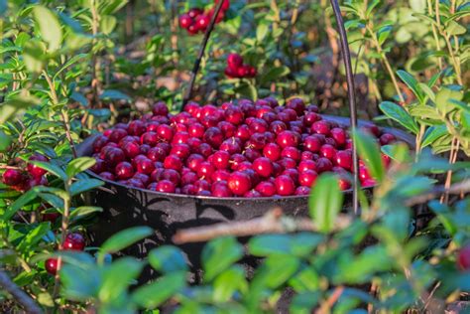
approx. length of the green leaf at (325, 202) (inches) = 0.8
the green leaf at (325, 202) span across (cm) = 1.1
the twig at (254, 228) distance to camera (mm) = 376
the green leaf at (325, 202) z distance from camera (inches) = 14.4
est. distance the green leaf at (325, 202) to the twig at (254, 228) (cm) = 2.7
